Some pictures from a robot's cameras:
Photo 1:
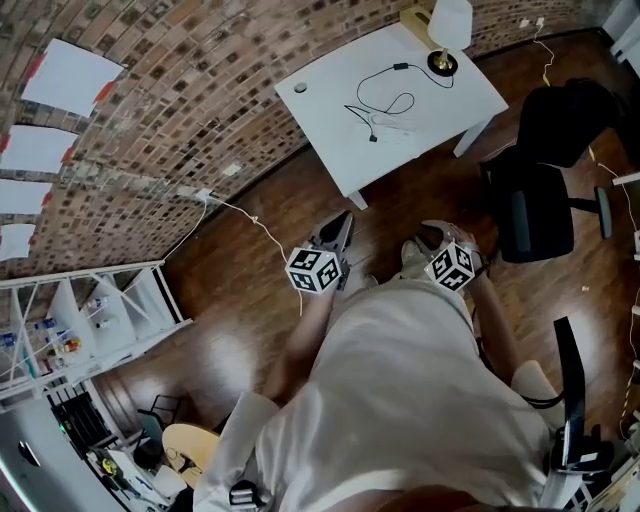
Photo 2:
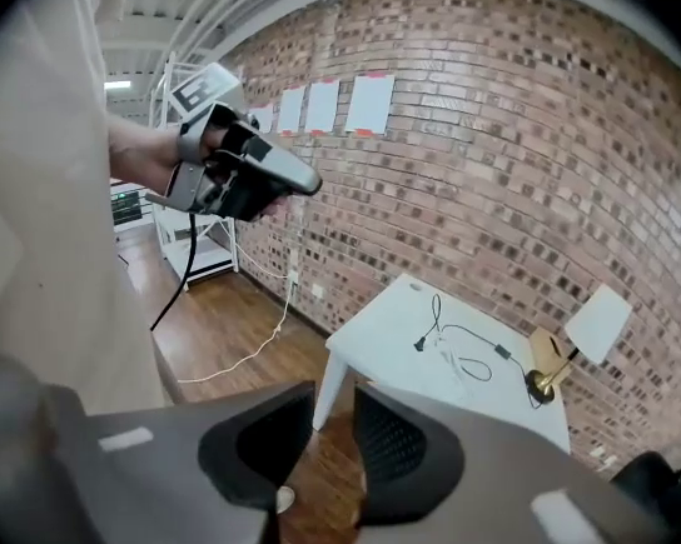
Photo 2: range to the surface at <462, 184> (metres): 0.655
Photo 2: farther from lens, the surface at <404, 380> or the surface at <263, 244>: surface at <263, 244>
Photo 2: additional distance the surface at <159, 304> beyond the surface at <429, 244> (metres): 0.519
